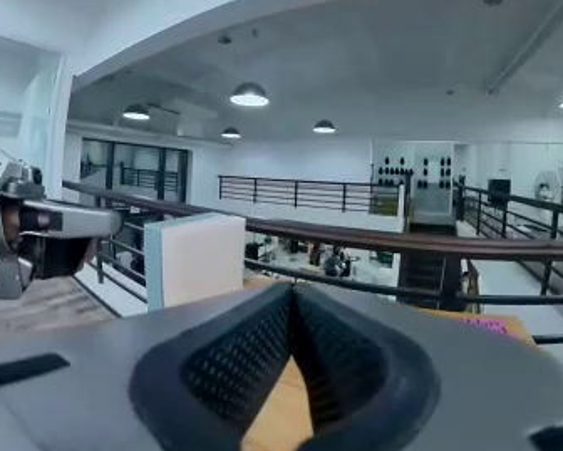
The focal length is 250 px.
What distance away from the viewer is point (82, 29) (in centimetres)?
179.1

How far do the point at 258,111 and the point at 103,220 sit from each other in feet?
23.205

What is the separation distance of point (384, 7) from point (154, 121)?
489.2 cm

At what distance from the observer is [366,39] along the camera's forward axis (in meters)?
3.040

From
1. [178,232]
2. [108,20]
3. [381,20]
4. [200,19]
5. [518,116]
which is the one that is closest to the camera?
[178,232]

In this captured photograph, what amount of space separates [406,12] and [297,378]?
148.73 inches

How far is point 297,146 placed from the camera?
6783 millimetres

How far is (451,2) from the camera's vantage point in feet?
6.174

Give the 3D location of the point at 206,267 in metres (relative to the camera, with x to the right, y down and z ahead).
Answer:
(-0.179, 0.105, 0.623)

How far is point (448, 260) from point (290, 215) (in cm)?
627.2

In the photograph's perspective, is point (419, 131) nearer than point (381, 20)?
No

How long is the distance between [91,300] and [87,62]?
227.2 centimetres

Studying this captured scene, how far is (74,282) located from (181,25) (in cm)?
257.7

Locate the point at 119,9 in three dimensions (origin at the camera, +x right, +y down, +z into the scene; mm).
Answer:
(-1567, -1863, 1561)

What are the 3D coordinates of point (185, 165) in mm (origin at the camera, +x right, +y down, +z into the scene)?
(-2650, -1552, 6573)

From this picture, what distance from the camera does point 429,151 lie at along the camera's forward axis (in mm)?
5962

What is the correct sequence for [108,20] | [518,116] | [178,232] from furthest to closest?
[518,116] > [108,20] > [178,232]

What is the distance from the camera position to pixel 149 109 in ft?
14.790

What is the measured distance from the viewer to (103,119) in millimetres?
4318

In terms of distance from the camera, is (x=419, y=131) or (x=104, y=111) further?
(x=419, y=131)

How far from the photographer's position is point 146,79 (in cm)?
464.8

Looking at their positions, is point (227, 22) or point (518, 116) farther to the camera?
point (518, 116)

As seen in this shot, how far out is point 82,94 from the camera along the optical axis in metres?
3.806
